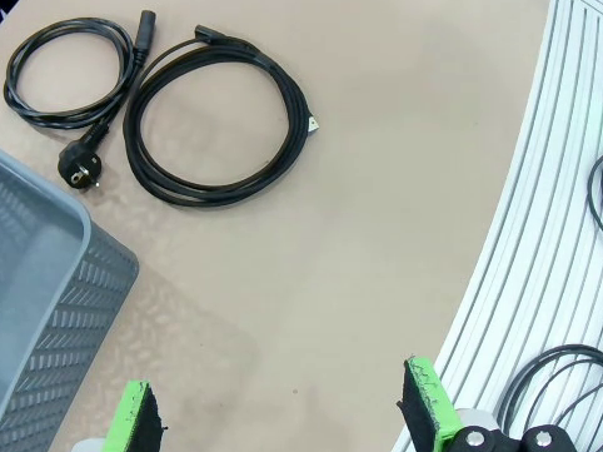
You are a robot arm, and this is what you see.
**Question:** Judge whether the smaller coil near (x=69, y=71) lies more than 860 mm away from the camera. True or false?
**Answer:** False

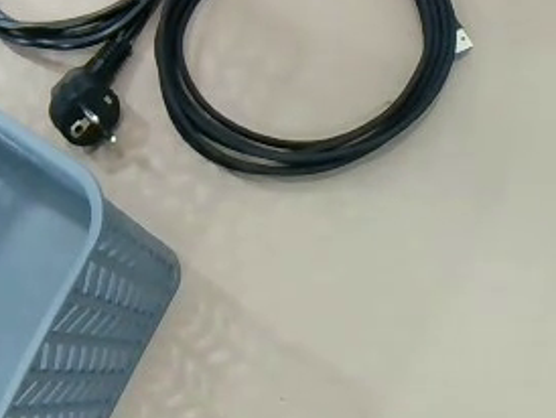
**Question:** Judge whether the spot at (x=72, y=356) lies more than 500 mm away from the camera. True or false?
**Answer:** False

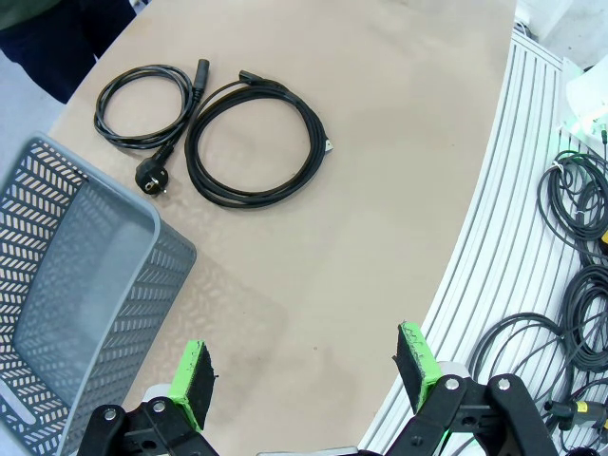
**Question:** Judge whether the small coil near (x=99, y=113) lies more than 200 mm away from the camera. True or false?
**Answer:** True

